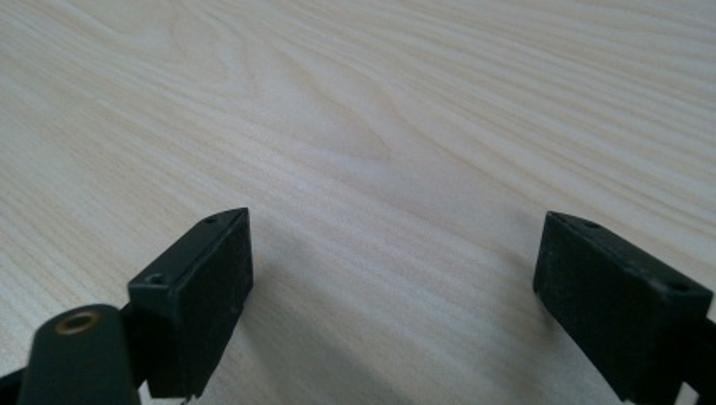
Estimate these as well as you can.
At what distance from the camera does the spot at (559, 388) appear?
About 90 mm
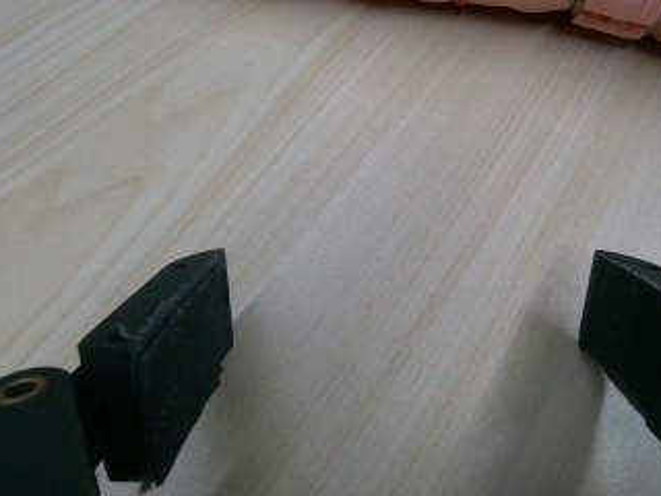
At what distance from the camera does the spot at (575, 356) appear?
About 96 mm
